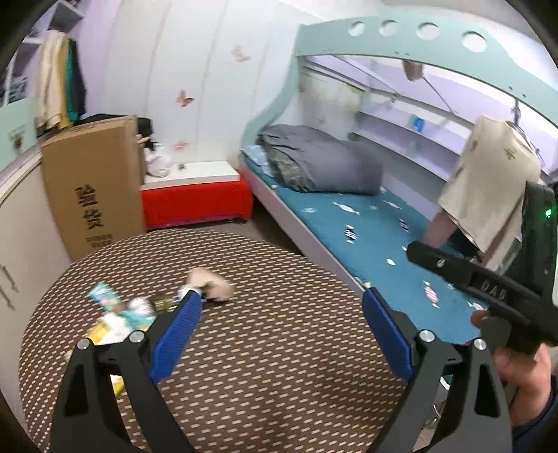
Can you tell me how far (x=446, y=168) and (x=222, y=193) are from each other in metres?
1.714

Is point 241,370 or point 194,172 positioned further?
point 194,172

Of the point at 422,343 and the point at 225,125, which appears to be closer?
the point at 422,343

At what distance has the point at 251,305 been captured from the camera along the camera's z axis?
0.928ft

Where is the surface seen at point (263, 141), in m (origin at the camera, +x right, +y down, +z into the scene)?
(-0.126, -0.681, 1.509)

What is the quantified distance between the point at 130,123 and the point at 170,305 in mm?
890

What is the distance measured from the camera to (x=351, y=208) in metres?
1.294

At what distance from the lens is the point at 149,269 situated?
28.5 cm

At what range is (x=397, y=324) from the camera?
0.242ft

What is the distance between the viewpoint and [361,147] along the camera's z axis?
4.943 feet

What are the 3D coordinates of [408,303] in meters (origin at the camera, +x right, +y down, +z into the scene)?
(0.504, 0.279, 0.705)

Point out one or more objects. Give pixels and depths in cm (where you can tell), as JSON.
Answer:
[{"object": "round table", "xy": [279, 348], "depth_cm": 23.8}, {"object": "trash", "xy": [139, 313], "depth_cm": 20.3}, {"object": "box", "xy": [92, 181]}, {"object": "bed", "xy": [366, 227], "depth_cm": 114.1}]

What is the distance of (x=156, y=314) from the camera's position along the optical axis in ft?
0.722

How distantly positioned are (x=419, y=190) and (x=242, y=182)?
4.849 feet

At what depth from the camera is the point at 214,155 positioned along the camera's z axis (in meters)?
1.551

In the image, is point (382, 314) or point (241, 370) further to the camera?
point (241, 370)

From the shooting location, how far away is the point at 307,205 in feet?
3.883

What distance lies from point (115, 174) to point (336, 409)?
0.999 m
